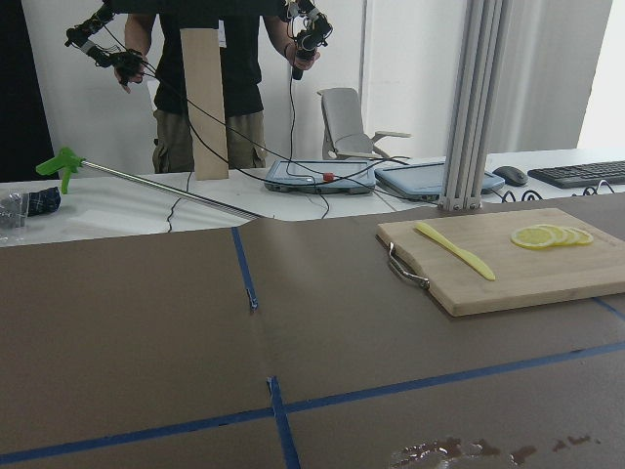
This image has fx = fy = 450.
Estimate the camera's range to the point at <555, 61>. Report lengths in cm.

It's about 244.8 centimetres away.

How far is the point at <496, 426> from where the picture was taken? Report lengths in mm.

About 368 millimetres.

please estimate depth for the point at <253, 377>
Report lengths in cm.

I'd estimate 41.8 centimetres.

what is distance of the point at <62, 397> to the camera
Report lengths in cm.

39.4 centimetres or so.

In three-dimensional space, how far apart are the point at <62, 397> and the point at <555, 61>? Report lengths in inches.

109.6 inches

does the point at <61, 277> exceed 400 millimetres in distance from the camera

yes

